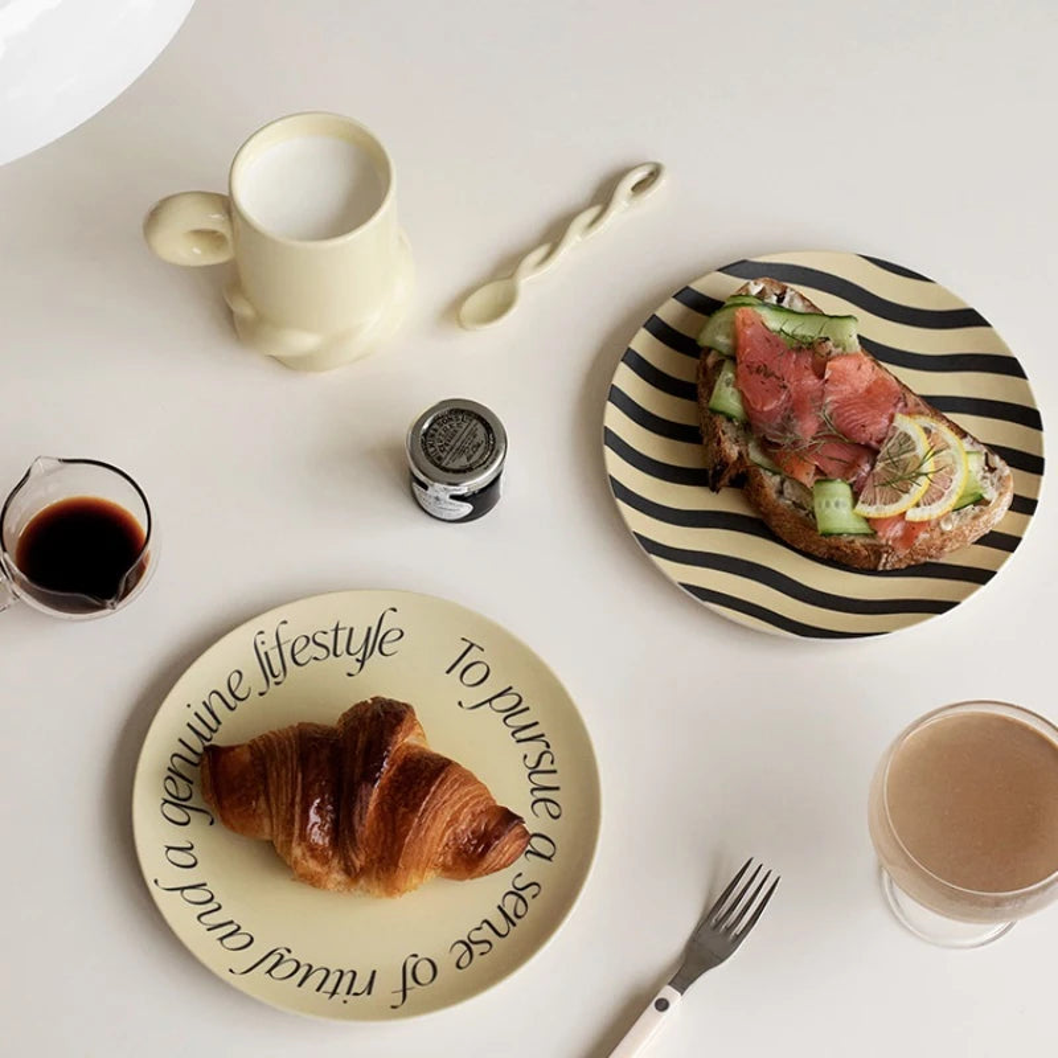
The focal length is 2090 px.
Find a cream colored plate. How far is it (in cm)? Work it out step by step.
Position in the image: (458, 726)
Edge pixels: (156, 897), (577, 714)
Size in pixels = sqrt((577 - 156)^2 + (897 - 714)^2) = 459 px
Real size: about 19.6 cm
Distance = focal length * real size / size in pixels = 2090 * 19.6 / 459 = 89.2 cm
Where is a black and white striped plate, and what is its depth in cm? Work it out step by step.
Position in the image: (728, 521)
Edge pixels: (616, 501), (1029, 390)
Size in pixels = sqrt((1029 - 616)^2 + (501 - 390)^2) = 428 px
Real size: about 19.9 cm
Distance = focal length * real size / size in pixels = 2090 * 19.9 / 428 = 97.2 cm
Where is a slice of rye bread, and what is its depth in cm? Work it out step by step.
Position in the image: (796, 499)
Edge pixels: (698, 406), (971, 541)
Size in pixels = sqrt((971 - 698)^2 + (541 - 406)^2) = 305 px
Real size: about 13.8 cm
Distance = focal length * real size / size in pixels = 2090 * 13.8 / 305 = 94.6 cm
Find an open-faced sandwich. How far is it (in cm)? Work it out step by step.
Position in the image: (836, 438)
Edge pixels: (704, 329), (966, 544)
Size in pixels = sqrt((966 - 704)^2 + (544 - 329)^2) = 339 px
Real size: about 15.3 cm
Distance = focal length * real size / size in pixels = 2090 * 15.3 / 339 = 94.3 cm
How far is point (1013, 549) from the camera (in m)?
0.95
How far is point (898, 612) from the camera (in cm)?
94.1
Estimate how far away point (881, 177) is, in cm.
104.8
